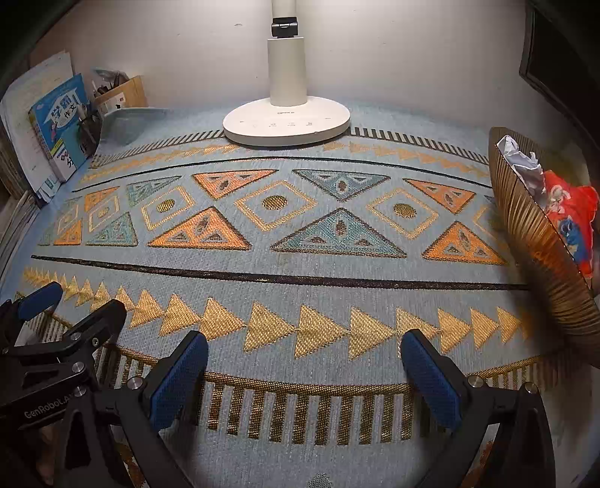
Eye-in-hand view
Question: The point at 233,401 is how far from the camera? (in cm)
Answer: roughly 9.3 cm

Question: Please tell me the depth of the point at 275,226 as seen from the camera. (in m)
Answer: roughly 0.151 m

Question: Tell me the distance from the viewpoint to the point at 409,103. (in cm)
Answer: roughly 27.0 cm

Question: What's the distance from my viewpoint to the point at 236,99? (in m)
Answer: roughly 0.293 m

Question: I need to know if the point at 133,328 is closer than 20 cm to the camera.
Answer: yes

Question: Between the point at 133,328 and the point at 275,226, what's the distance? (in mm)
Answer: roughly 115 mm

